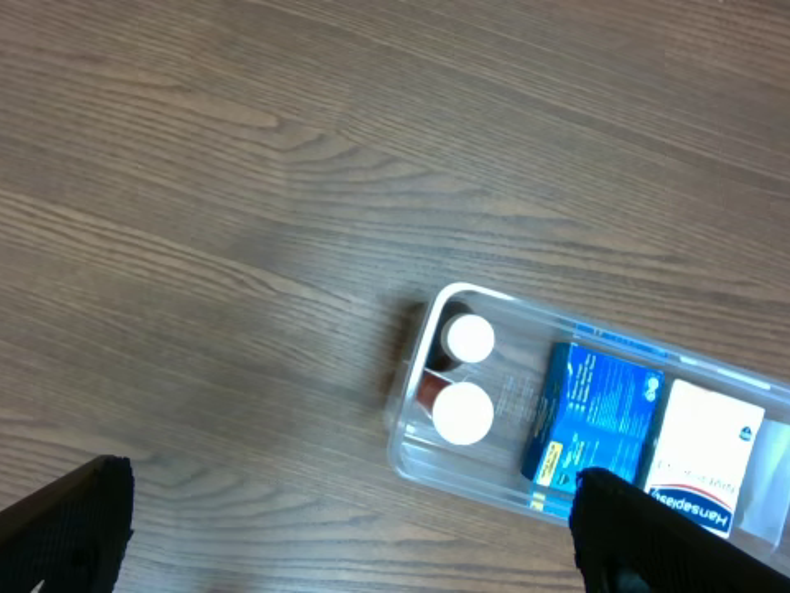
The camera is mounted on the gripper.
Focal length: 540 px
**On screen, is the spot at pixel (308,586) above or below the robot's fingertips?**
below

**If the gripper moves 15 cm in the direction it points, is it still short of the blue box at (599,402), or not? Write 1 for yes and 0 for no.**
1

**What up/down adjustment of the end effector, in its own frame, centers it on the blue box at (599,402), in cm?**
18.3 cm down

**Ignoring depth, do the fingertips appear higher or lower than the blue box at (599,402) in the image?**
lower

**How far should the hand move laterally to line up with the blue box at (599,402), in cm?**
19.2 cm to the right

